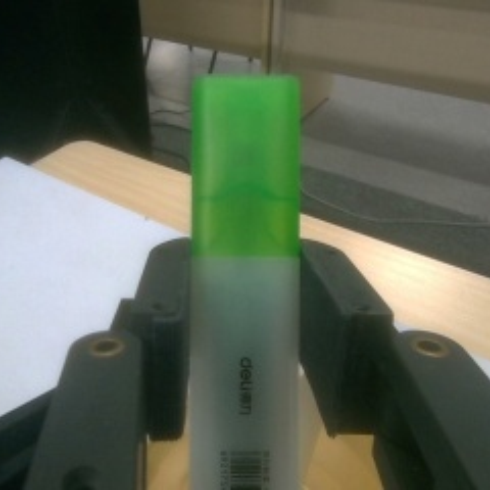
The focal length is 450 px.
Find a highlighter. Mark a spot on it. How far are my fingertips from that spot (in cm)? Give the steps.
Where the fingertips would meet: at (238, 271), depth ≈ 11.2 cm
Highlighter: at (246, 162), depth ≈ 7.9 cm
Ahead = object depth − fingertip depth = 7.9 − 11.2 = -3.3 cm
Right of the fingertips ≈ -0.1 cm
Down from the fingertips ≈ -2.1 cm
Straight-line distance = √(ahead² + right² + down²) = √((-3.3)² + (-0.1)² + (-2.1)²) = 3.9 cm
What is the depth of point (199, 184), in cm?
8.1
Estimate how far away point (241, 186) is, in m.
0.079
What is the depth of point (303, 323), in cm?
8.5
